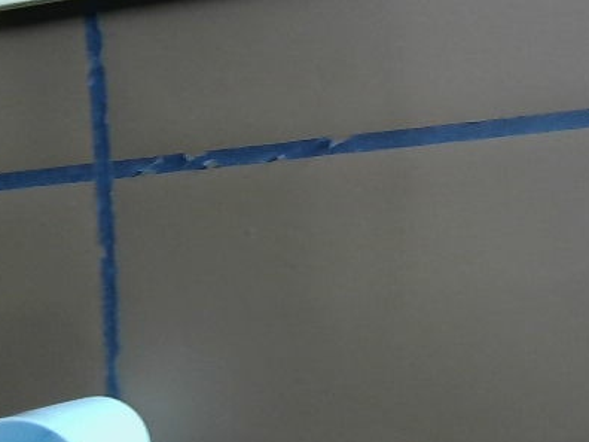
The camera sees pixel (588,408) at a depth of 14.5 in.
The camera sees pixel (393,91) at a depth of 15.1 in.
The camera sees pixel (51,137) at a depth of 16.1 in.
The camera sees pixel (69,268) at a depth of 16.0 in.
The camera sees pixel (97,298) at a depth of 15.9 in.
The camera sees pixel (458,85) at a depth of 14.9 in.
